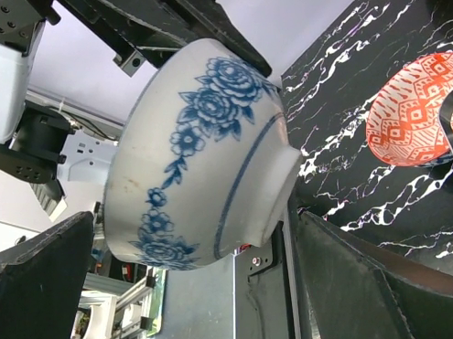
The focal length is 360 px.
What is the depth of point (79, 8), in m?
0.190
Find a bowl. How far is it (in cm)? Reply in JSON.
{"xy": [203, 171], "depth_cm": 12.9}
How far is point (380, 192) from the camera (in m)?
0.421
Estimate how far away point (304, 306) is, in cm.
46.8
